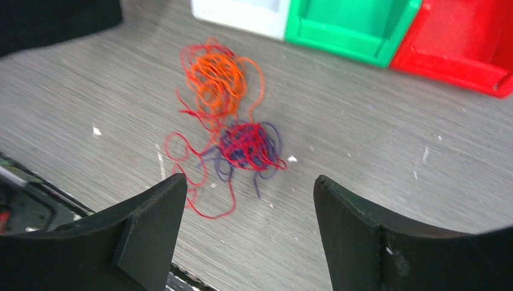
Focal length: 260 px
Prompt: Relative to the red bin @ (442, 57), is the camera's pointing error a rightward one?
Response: no

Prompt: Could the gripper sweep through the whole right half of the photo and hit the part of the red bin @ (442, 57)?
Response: yes

